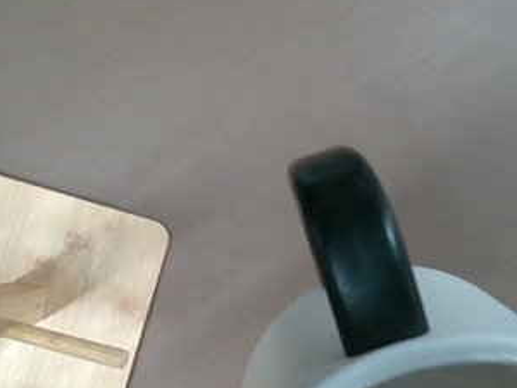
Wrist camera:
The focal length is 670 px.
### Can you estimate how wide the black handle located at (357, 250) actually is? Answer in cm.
roughly 1.6 cm

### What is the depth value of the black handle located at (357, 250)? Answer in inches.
roughly 4.7 in

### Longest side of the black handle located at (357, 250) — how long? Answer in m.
roughly 0.039 m

